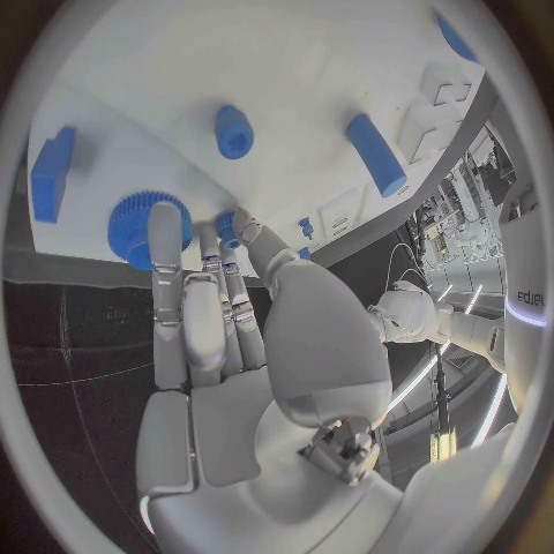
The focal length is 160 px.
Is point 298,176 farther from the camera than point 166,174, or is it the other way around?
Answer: point 298,176
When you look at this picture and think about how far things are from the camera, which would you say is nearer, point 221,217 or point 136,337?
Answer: point 221,217
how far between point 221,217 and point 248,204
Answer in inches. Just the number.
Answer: 1.1
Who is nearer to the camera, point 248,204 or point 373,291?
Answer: point 248,204
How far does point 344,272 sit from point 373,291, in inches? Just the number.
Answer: 6.4
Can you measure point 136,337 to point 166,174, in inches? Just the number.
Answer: 25.9
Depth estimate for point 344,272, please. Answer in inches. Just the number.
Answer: 27.5
